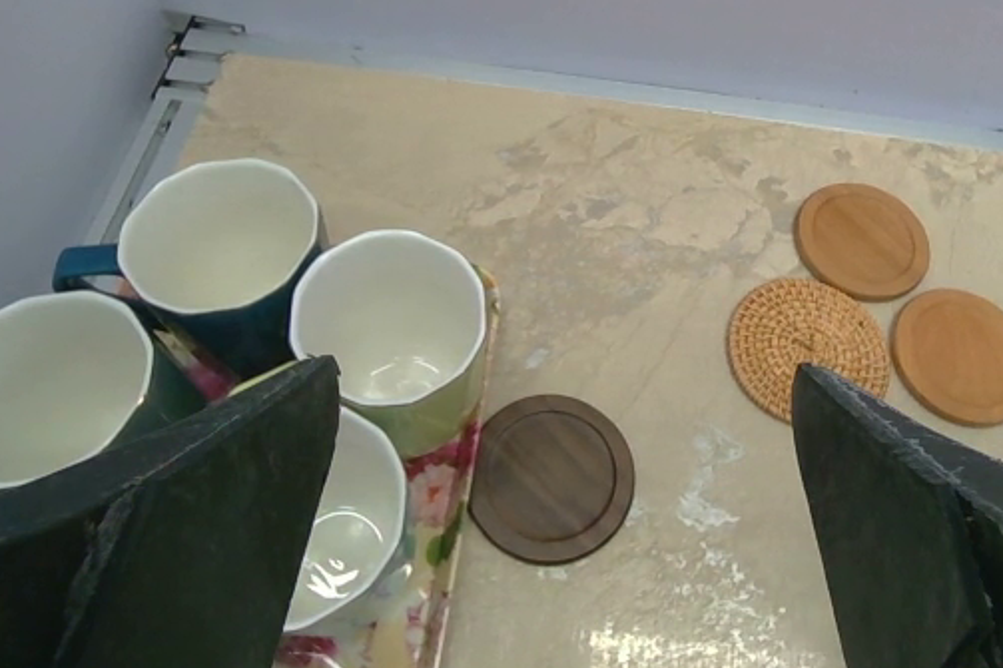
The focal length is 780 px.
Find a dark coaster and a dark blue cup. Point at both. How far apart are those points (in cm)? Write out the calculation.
Dark coaster: at (551, 491), depth ≈ 40.7 cm
Dark blue cup: at (216, 248), depth ≈ 37.1 cm
Gap across the image ≈ 20.3 cm
Depth gap = 40.7 - 37.1 = 3.6 cm
Total distance = √(gap across the image² + depth gap²) = √(20.3² + 3.6²) = 20.6 cm
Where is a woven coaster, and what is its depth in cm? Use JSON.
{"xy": [790, 322], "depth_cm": 47.6}
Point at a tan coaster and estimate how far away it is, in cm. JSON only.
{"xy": [964, 357], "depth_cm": 47.4}
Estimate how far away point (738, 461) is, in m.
0.432
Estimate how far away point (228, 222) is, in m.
0.370
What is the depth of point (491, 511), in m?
0.399
